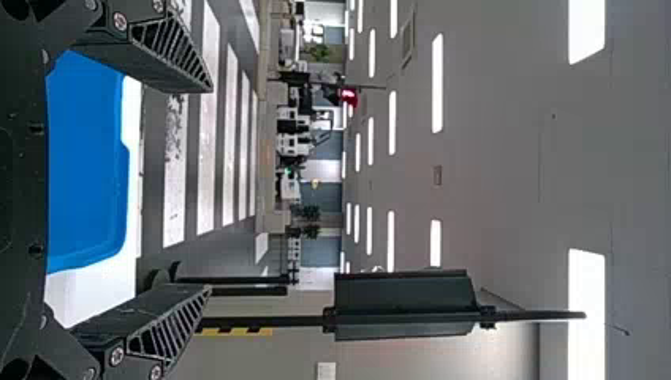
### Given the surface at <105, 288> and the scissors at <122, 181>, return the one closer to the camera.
I can't find the scissors in this picture.

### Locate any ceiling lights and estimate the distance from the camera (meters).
<437, 83>, 4.42 meters

